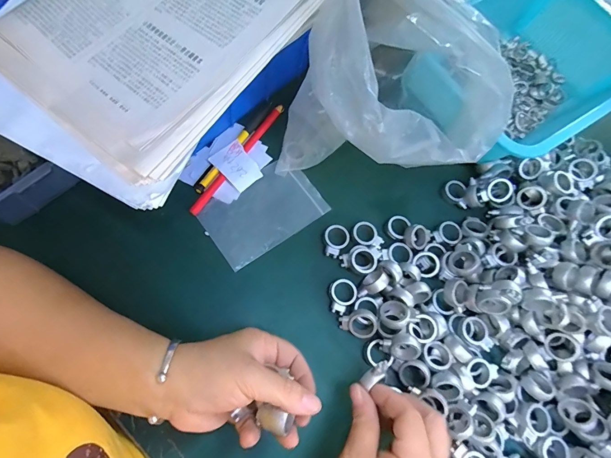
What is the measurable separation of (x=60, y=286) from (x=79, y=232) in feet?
0.265

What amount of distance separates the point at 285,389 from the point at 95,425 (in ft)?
0.427

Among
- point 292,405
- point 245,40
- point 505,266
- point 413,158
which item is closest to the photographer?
point 292,405

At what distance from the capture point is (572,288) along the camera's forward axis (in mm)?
344

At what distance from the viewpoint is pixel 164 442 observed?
0.273m

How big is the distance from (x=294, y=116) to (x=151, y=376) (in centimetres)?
29.1

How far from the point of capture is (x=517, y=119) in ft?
1.480

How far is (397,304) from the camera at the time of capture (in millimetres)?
336

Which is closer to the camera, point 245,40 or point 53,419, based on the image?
point 53,419

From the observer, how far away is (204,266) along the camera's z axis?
1.075 feet

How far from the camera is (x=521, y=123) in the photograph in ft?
1.477

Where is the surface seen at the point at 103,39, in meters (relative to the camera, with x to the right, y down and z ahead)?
(-0.172, -0.161, 0.276)

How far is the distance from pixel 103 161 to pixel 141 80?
7.5 cm

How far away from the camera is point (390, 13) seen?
1.021 ft

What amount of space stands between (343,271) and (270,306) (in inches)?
3.32

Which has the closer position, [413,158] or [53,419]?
[53,419]

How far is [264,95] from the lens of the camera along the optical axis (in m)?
0.395

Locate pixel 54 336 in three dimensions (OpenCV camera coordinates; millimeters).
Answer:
(-179, 77, 229)

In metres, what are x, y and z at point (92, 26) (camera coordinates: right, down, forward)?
(-0.181, -0.172, 0.275)

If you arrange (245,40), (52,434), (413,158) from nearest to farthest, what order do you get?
1. (52,434)
2. (245,40)
3. (413,158)

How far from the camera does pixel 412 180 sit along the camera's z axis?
1.366 feet

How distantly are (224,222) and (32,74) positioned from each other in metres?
0.205

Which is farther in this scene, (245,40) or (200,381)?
(245,40)
